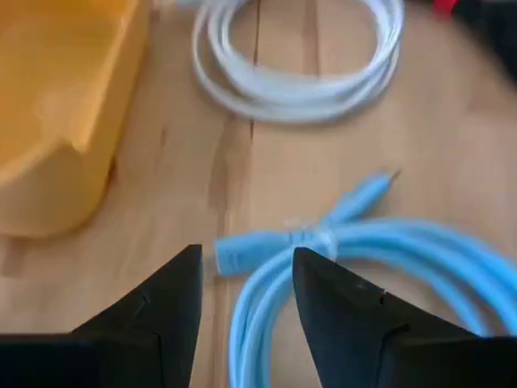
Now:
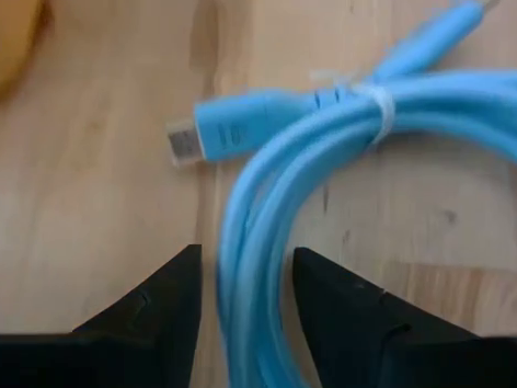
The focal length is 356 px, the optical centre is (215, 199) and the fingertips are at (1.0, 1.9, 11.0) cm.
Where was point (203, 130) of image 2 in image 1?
[219, 259]
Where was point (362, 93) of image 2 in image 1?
[317, 235]
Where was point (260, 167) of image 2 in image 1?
[255, 285]
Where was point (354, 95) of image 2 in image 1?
[312, 237]
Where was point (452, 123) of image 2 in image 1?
[379, 255]
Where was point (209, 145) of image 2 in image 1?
[223, 267]
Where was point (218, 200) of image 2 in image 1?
[228, 304]
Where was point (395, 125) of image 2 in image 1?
[338, 257]
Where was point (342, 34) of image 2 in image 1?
[307, 193]
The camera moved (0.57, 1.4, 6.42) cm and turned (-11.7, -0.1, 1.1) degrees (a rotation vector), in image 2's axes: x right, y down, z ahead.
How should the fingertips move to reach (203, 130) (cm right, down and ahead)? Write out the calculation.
Match in image 1: (219, 259)
Lens distortion: small
Corrected for the turn = (219, 259) rotated by (11.7, 0.1, -1.1) degrees = (220, 186)
Shift in y = 186 - 130 = 56 px
Pixels from centre = 186 - 199 = -13 px
Depth = (focal length * move down - pixels from centre * move ahead) / shift = (356 * 1.4 - (-13) * 6.42) / 56 = (498.4 - (-83.46)) / 56 = 581.86 / 56 = 10.4 cm
Right of the camera = (x - centre x) * depth / focal length = (203 - 215) * 10.4 / 356 = -0.4 cm
Down from the camera = (y - centre y) * depth / focal length = (130 - 199) * 10.4 / 356 = -2.0 cm
From the fingertips = (right, down, depth) - fingertips = (-0.4, -2.0, 10.4) - (1.0, 1.9, 11.0) = (-1.4, -3.9, -0.6) cm
If I closed now, would that point be between the fingertips? no
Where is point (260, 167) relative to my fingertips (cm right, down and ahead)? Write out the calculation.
Match in image 1: (255, 285)
Lens distortion: small
Corrected for the turn = (255, 285) rotated by (11.7, 0.1, -1.1) degrees = (255, 210)
Shift in y = 210 - 167 = 43 px
Pixels from centre = 210 - 199 = 11 px
Depth = (focal length * move down - pixels from centre * move ahead) / shift = (356 * 1.4 - 11 * 6.42) / 43 = (498.4 - 70.62) / 43 = 427.78 / 43 = 9.9 cm
Right of the camera = (x - centre x) * depth / focal length = (260 - 215) * 9.9 / 356 = 1.3 cm
Down from the camera = (y - centre y) * depth / focal length = (167 - 199) * 9.9 / 356 = -0.9 cm
From the fingertips = (right, down, depth) - fingertips = (1.3, -0.9, 9.9) - (1.0, 1.9, 11.0) = (0.3, -2.8, -1.1) cm
If I closed now, would that point be between the fingertips? no
